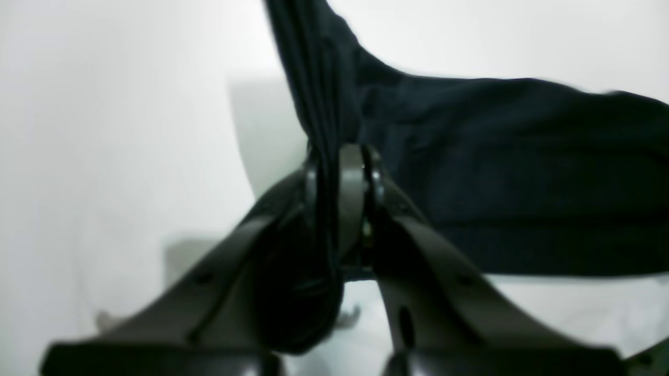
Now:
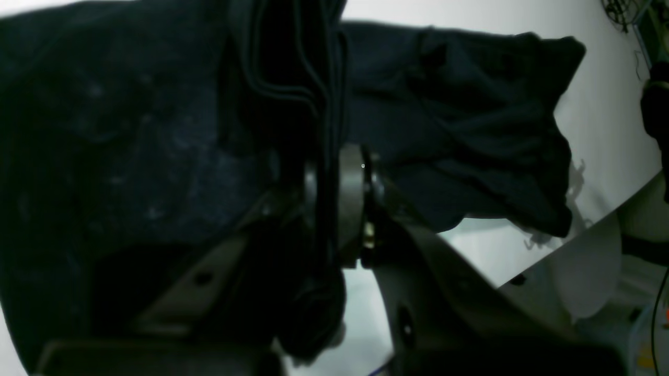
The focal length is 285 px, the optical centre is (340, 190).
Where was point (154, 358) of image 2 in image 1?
on the gripper
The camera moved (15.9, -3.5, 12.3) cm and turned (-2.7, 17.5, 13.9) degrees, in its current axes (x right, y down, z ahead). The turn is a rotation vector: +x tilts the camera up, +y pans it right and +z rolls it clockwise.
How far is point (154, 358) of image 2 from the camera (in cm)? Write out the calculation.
In image 1: it moves with the camera, so can't triangulate
Depth ~ 3.9 cm
